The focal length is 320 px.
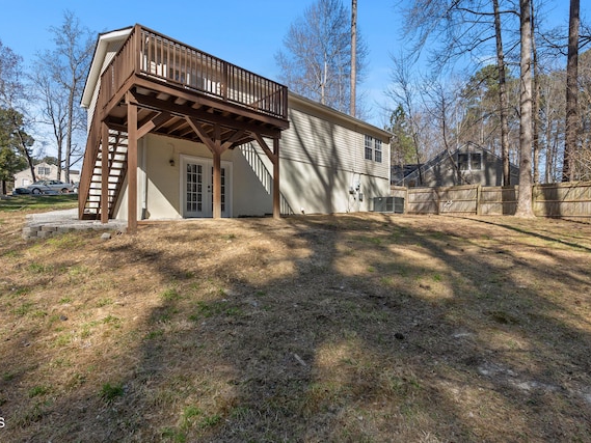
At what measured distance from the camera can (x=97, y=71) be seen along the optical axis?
10.6 metres

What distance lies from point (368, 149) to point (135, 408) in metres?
15.7

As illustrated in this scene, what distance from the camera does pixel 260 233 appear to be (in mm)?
6611

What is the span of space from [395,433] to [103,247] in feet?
17.7

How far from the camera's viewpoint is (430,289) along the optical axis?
4.14 metres

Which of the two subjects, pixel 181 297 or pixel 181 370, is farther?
pixel 181 297

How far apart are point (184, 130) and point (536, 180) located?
71.5 ft

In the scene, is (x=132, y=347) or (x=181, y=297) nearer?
(x=132, y=347)

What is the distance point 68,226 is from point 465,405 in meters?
7.18

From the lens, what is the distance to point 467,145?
82.2 feet

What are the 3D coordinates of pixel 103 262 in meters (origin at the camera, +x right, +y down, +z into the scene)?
(-2.90, 0.63, 4.85)

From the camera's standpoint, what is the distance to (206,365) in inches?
97.1

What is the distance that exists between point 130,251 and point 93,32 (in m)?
33.6

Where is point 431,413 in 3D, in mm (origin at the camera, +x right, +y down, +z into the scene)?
(843, 1188, 1931)

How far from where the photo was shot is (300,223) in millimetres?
8913

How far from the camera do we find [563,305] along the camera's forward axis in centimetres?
369

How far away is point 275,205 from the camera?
909 cm

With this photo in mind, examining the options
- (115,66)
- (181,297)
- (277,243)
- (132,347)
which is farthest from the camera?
(115,66)

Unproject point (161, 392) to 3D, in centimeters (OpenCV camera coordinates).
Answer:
(-91, 116, 216)

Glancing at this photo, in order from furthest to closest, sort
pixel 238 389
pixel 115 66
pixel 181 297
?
pixel 115 66 → pixel 181 297 → pixel 238 389

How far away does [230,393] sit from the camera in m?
2.15

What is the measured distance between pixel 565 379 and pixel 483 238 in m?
6.11

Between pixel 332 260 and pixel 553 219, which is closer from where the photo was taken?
pixel 332 260
